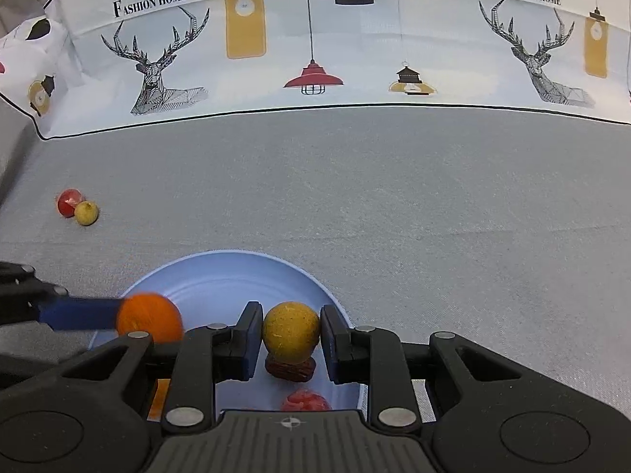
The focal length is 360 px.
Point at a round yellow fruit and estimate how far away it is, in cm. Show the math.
Location: (290, 325)
Opposite edges: (291, 302), (291, 364)
Apparent size = 364 - 302 = 62 px
Physical size ~ 2.5 cm
Depth = focal length * physical size / apparent size = 360 * 2.5 / 62 = 14.5 cm
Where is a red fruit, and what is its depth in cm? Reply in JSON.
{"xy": [301, 399], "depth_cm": 20.0}
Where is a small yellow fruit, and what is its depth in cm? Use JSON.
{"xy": [87, 212], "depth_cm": 34.3}
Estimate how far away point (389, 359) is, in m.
0.083
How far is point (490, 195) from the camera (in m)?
0.316
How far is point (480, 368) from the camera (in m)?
0.077
